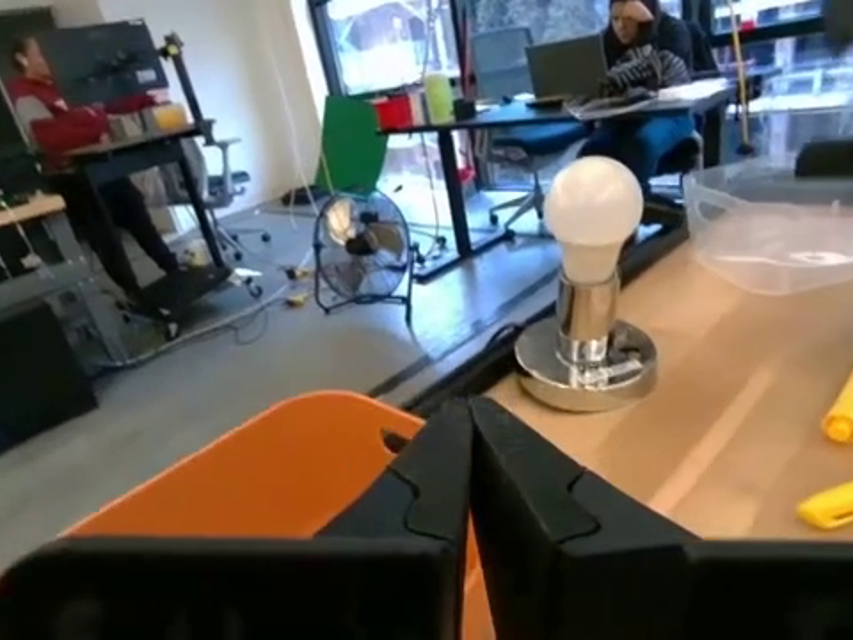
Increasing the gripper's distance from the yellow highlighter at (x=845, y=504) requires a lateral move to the left.
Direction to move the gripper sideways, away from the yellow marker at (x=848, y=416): left.
